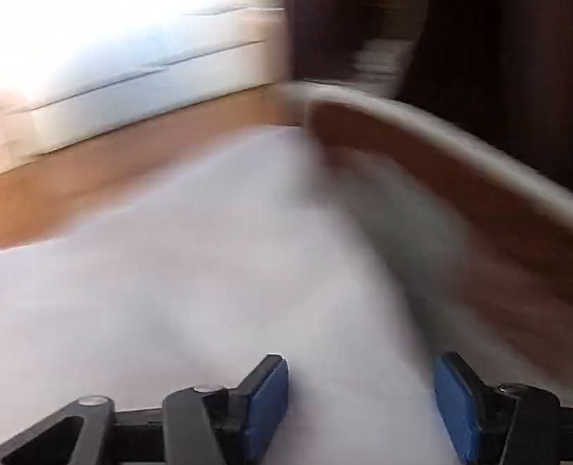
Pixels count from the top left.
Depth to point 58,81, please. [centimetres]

119.3

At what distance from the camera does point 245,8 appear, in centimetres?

125.1

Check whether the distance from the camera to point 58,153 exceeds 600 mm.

Yes

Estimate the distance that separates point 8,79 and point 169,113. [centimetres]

44.5

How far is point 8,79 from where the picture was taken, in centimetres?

114.6

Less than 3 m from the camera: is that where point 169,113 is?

Yes

